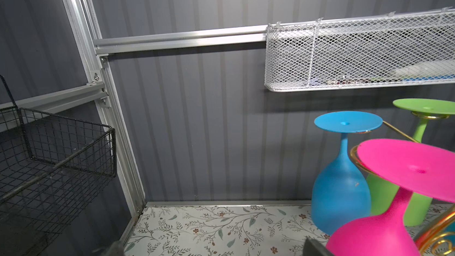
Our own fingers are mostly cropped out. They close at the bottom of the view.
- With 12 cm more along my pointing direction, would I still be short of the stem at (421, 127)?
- Yes
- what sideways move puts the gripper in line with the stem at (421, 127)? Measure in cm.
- Right: 29.7 cm
